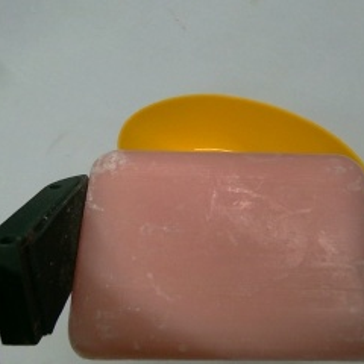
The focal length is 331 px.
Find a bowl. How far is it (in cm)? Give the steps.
Pixel: (224, 126)
Edges: (129, 117), (342, 139)
Apparent size = sqrt((342 - 129)**2 + (139 - 117)**2) = 214 px
Physical size ~ 10.8 cm
Depth = focal length * physical size / apparent size = 331 * 10.8 / 214 = 16.7 cm
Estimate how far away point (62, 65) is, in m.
0.293
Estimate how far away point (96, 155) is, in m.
0.238
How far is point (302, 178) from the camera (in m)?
0.084
